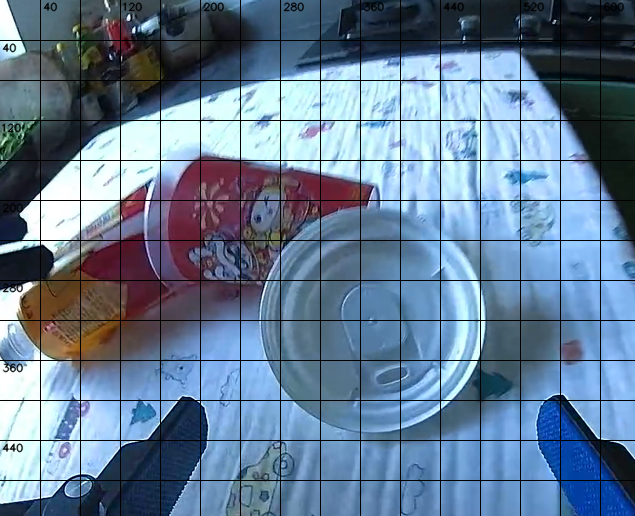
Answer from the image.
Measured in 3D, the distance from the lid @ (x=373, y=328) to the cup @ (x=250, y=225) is 78 mm.
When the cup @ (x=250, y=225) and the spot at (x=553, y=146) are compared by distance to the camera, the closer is the cup @ (x=250, y=225).
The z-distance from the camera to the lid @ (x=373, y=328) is 182 mm.
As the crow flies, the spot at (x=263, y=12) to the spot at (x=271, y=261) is 1096 mm.
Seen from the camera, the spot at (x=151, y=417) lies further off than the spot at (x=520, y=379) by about 41 mm.
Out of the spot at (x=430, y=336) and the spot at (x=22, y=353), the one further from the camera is the spot at (x=22, y=353).
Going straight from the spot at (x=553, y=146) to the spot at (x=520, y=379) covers 219 mm.
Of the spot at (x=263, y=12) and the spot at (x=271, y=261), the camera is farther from the spot at (x=263, y=12).
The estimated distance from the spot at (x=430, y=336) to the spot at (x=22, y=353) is 272 mm.
